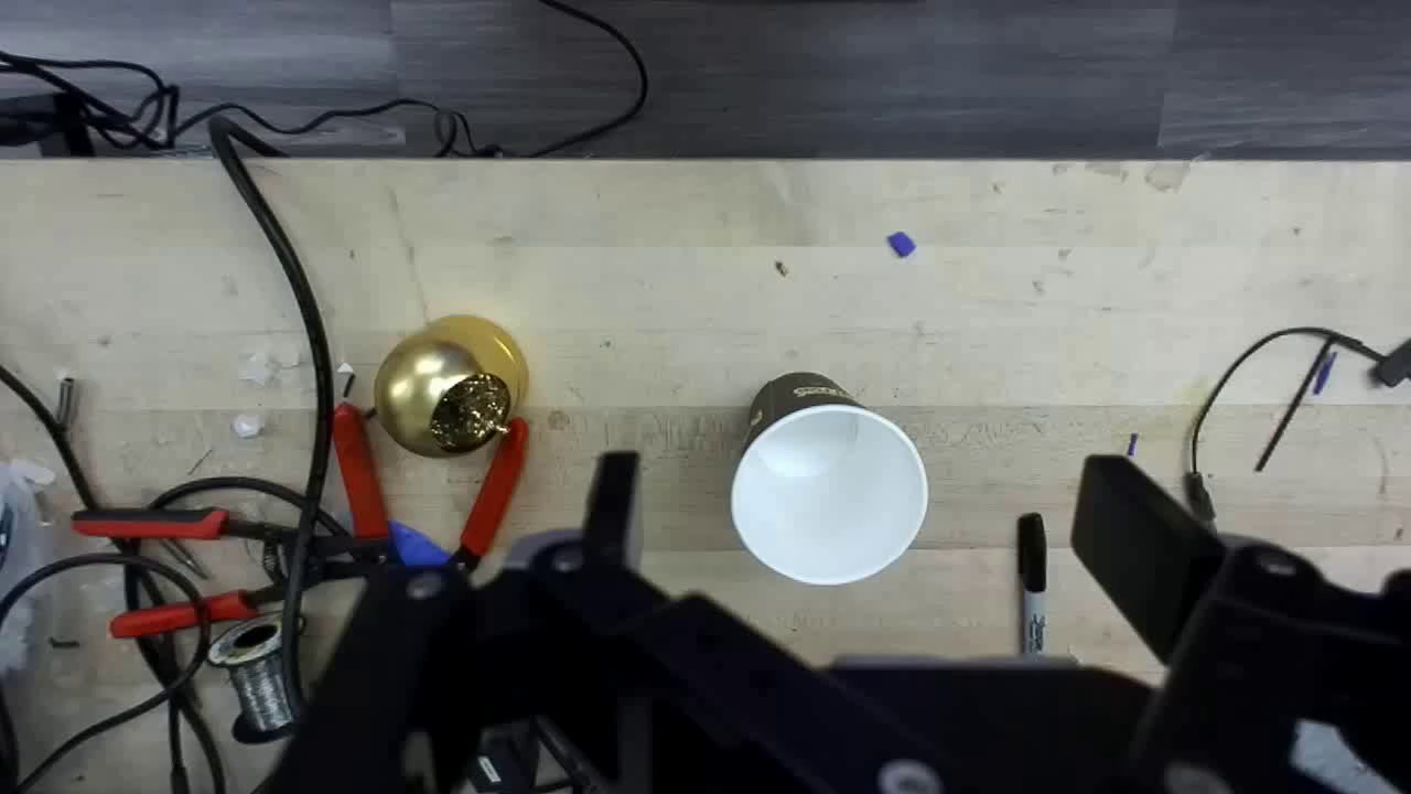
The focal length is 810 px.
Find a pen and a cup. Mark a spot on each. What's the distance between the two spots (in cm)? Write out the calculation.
Pen: at (1031, 522), depth ≈ 48.4 cm
Cup: at (830, 472), depth ≈ 46.2 cm
Offset in the image plane ≈ 12.7 cm
Depth offset = 48.4 − 46.2 = 2.2 cm
Distance = √(offset in the image plane² + depth offset²) = √(12.7² + 2.2²) = 12.9 cm
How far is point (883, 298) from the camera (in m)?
0.449
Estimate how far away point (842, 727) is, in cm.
7.5
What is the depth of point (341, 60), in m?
1.198
